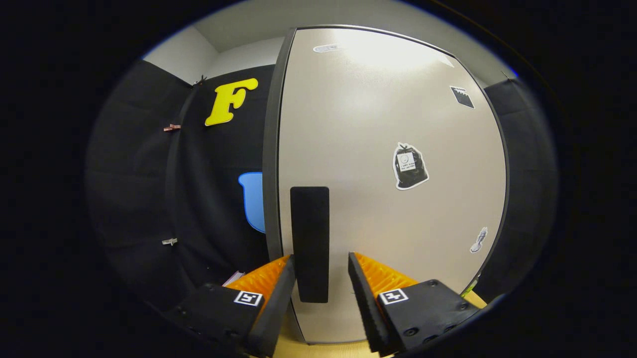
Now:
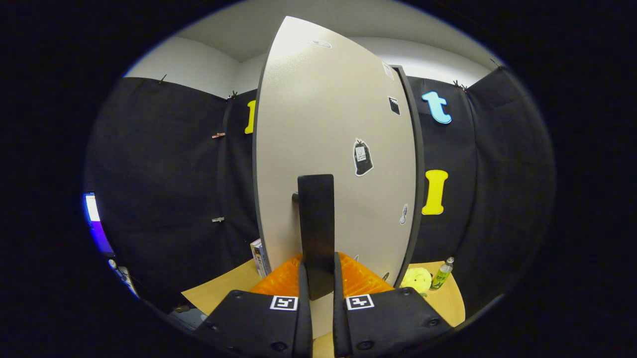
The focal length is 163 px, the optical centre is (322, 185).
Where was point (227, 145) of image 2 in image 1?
[180, 142]
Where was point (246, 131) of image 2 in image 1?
[206, 123]
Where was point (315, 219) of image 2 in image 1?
moved
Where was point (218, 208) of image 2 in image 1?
[169, 226]
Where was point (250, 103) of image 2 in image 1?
[217, 89]
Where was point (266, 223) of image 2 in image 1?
moved
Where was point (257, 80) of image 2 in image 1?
[229, 68]
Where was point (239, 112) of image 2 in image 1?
[204, 99]
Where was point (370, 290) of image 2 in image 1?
on the gripper
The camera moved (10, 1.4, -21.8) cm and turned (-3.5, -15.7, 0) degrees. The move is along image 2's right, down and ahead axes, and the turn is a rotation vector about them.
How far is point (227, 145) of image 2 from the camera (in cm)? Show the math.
Match in image 1: (180, 142)
Lens distortion: too large to triangulate
Depth by eye ≈ 100.3 cm
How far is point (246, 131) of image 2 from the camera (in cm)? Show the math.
Match in image 1: (206, 123)
Lens distortion: too large to triangulate
Depth by eye ≈ 98.3 cm
